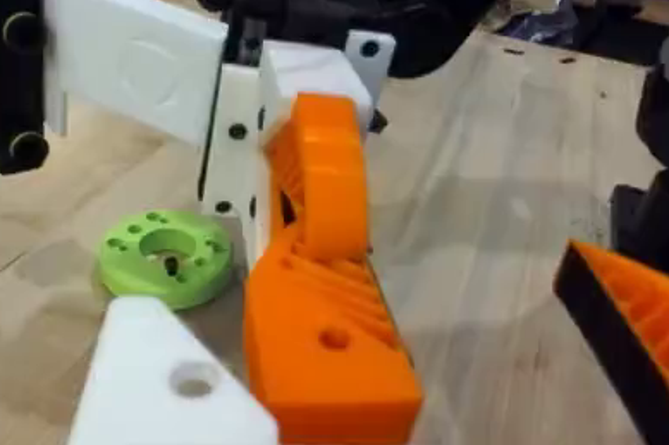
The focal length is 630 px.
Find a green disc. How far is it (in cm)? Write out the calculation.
Position in the image: (164, 255)
Edge pixels: (98, 260), (231, 260)
Size in pixels = 231 - 98 = 133 px
True size: about 8.4 cm
Depth = focal length * true size / size in pixels = 630 * 8.4 / 133 = 39.8 cm
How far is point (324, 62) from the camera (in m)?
0.228
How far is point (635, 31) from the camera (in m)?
1.786
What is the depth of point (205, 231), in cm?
43.0
